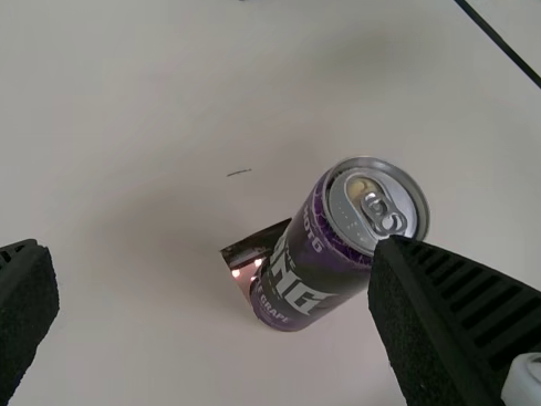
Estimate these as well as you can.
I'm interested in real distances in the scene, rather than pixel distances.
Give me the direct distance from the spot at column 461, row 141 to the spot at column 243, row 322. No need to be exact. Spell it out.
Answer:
Twelve inches
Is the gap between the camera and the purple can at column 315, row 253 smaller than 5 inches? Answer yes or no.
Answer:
No
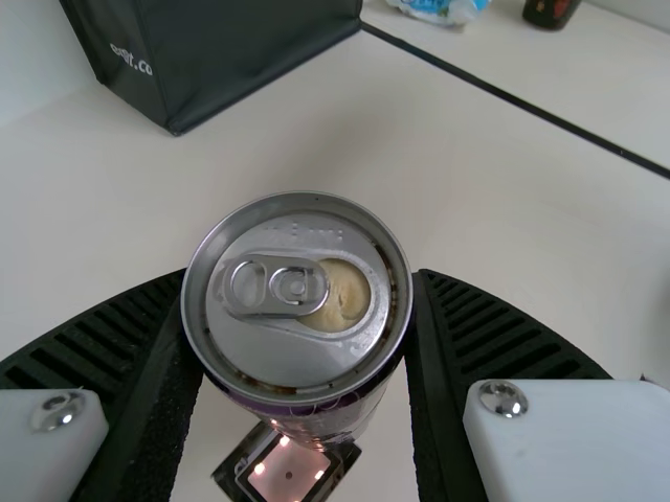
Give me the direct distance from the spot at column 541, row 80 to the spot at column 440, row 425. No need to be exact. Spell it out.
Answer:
Twenty inches
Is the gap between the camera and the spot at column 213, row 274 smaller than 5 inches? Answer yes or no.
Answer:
Yes
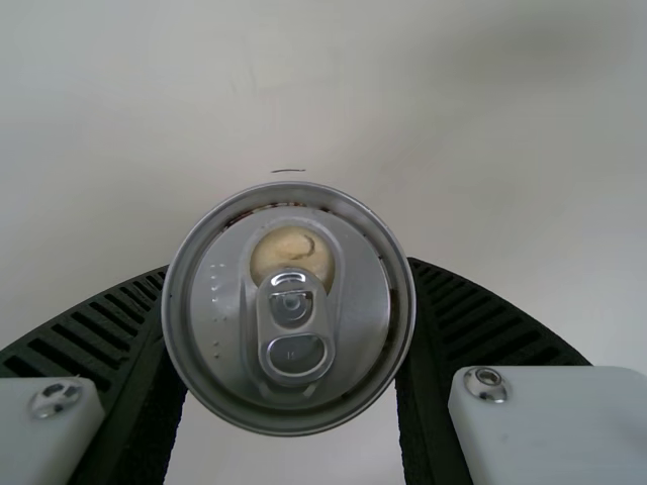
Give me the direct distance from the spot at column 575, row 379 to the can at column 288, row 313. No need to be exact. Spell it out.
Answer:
Two inches
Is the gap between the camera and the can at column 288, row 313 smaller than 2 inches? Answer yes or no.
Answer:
No
